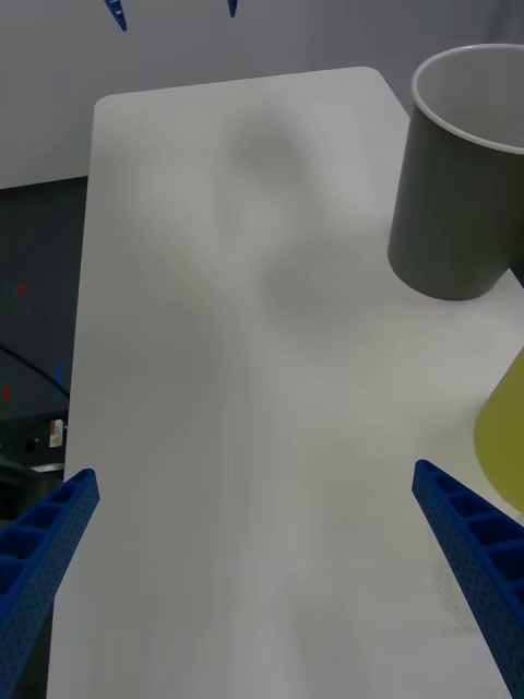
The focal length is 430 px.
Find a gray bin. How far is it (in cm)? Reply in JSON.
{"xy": [452, 187], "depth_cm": 42.9}
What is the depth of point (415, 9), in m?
1.60
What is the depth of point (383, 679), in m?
0.36
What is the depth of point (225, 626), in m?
0.38
